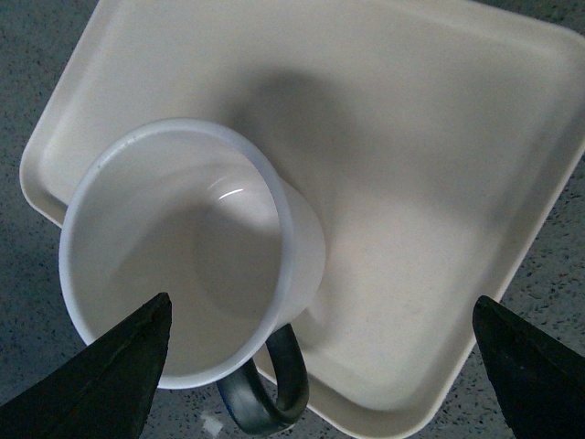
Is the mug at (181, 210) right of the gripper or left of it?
left
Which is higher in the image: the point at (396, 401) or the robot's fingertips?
The robot's fingertips
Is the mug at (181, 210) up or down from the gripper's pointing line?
Down
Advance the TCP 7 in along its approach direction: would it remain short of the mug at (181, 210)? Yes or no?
No
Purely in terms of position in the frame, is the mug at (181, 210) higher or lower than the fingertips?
Higher
